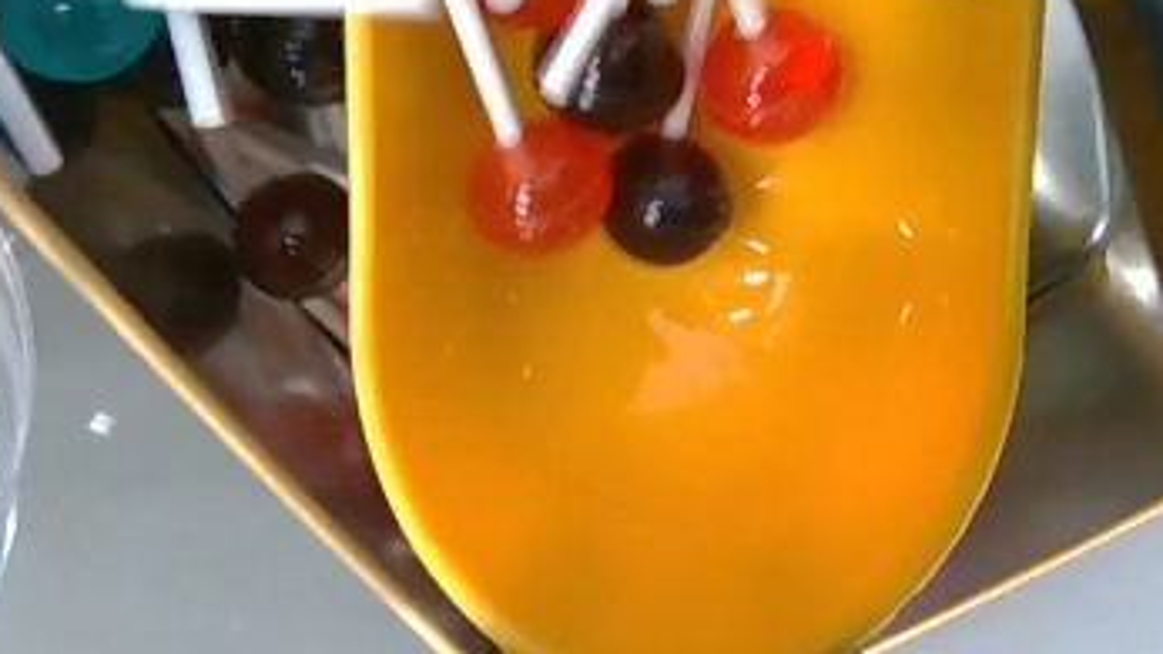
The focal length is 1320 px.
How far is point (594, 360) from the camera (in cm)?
13.4
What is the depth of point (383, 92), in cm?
12.2
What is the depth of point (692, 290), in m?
0.138
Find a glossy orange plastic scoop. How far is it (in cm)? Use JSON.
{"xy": [682, 477], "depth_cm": 12.8}
